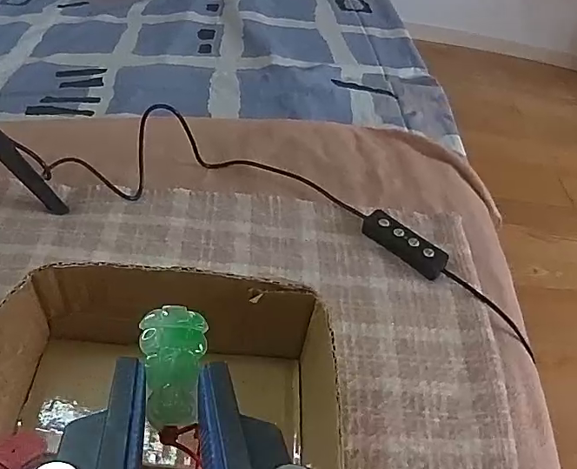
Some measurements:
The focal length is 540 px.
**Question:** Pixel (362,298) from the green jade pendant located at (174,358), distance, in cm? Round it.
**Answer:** About 25 centimeters.

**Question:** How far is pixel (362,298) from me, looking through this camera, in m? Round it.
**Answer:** 0.36 meters.

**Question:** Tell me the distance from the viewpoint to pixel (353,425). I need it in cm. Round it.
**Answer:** About 29 centimeters.

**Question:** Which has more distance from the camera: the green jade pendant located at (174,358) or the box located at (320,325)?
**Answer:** It's the box.

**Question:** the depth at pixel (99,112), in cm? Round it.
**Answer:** Pixel (99,112) sits about 52 centimeters away.

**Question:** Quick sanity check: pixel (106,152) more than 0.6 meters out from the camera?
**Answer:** nope

